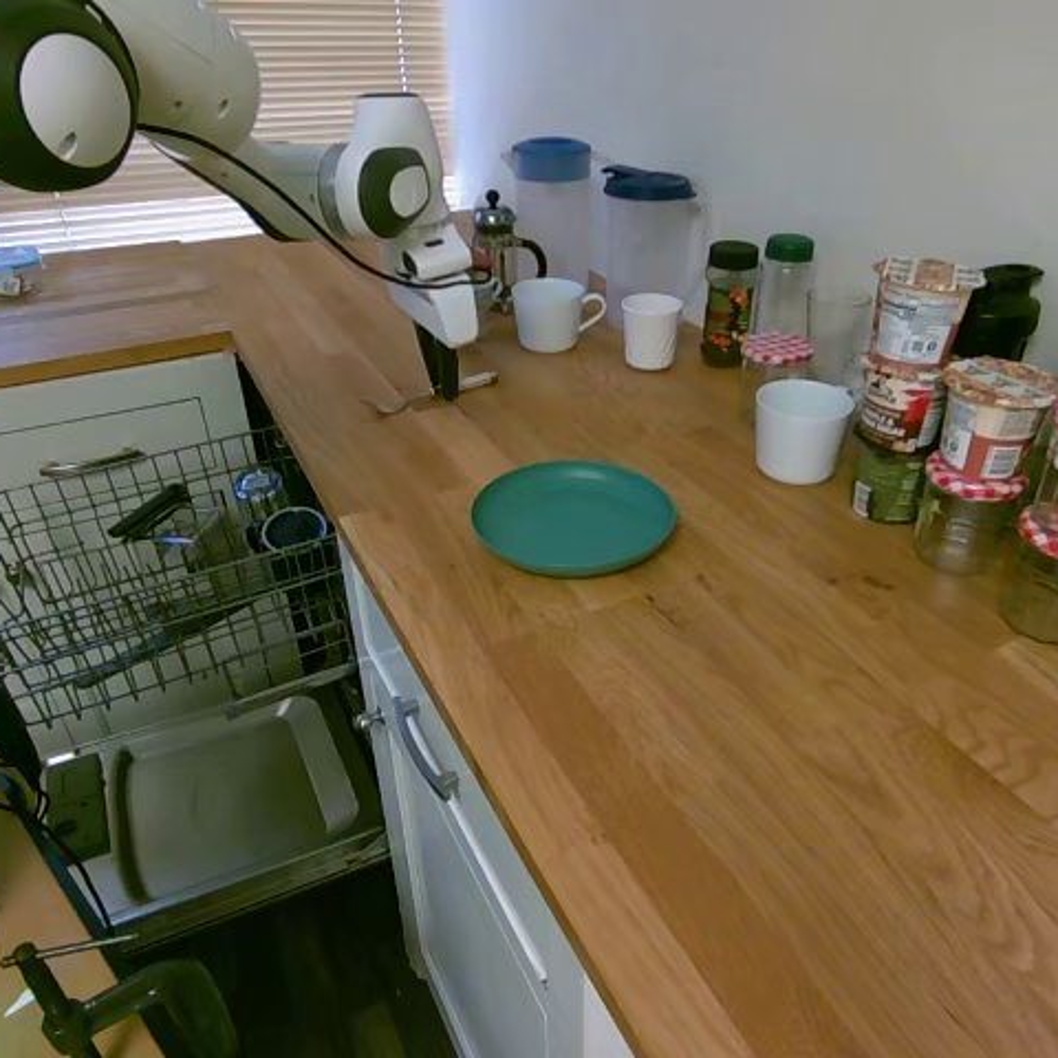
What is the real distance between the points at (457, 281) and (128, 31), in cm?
41.8
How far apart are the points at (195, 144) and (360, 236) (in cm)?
22.0
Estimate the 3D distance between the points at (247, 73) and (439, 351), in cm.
40.9
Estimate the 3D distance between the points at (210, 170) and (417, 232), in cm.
22.3
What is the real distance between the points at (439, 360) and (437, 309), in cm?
10.8
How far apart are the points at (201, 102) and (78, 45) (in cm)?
15.2
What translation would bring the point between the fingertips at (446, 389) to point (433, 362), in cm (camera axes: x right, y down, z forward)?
-1.6, -3.2, -0.8
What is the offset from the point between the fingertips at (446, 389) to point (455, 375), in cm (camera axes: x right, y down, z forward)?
1.6, -1.0, -3.8
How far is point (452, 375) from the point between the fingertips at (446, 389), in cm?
4.3
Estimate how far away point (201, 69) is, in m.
0.608
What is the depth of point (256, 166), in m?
0.838
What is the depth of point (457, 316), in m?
0.946
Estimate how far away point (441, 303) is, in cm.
93.4
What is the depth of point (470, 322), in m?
0.957
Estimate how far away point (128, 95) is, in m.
0.514
